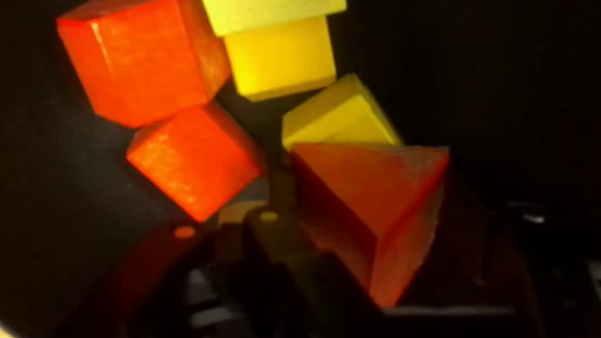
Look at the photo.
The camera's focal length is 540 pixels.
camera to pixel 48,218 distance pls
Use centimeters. About 16.4 cm
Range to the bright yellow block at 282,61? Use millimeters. About 145 mm
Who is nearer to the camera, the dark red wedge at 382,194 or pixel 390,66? The dark red wedge at 382,194
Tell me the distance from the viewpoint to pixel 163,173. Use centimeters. About 16.3 cm
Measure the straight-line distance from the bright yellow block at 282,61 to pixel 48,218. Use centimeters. About 8.7 cm
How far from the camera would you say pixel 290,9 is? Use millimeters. About 128 mm
